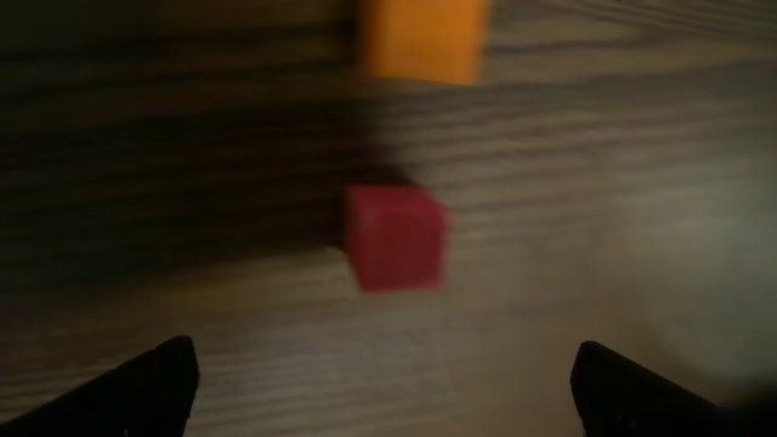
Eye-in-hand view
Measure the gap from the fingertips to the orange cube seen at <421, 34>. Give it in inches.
3.2 inches
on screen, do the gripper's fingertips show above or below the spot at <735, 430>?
above
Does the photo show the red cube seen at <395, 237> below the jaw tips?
no
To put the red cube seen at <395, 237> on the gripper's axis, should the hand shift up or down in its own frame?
up
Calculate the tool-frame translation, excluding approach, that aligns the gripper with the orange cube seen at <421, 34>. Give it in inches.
0.3 inches right and 2.9 inches up
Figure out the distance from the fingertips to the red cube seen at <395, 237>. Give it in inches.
1.3 inches
